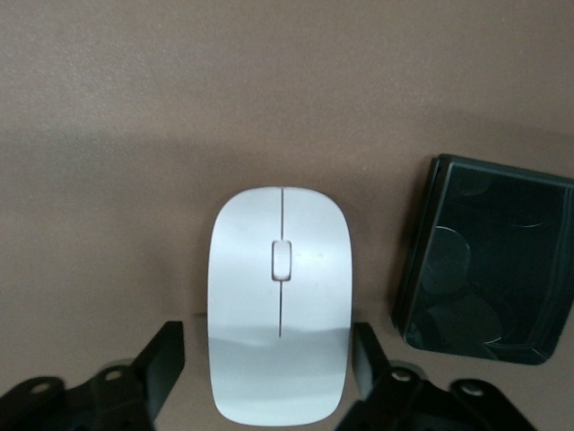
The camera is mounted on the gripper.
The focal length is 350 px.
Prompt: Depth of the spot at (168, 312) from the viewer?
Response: 156 millimeters

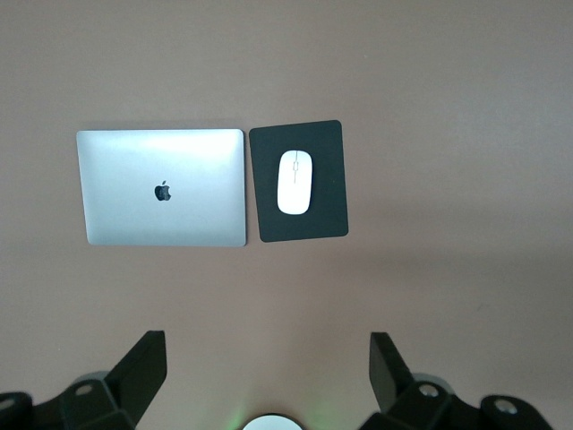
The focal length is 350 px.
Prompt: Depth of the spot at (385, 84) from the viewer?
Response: 595 millimeters

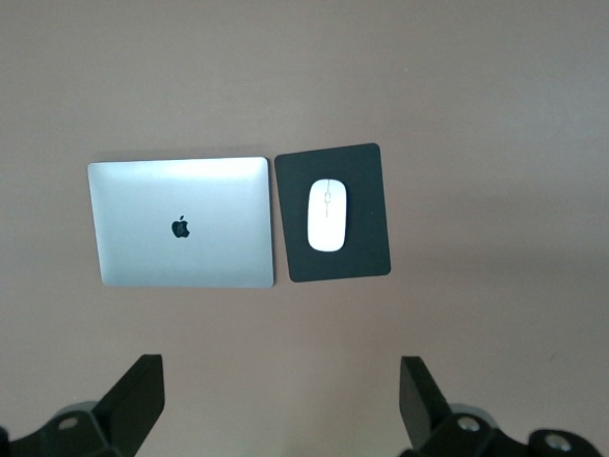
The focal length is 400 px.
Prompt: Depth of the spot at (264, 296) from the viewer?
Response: 676 millimeters

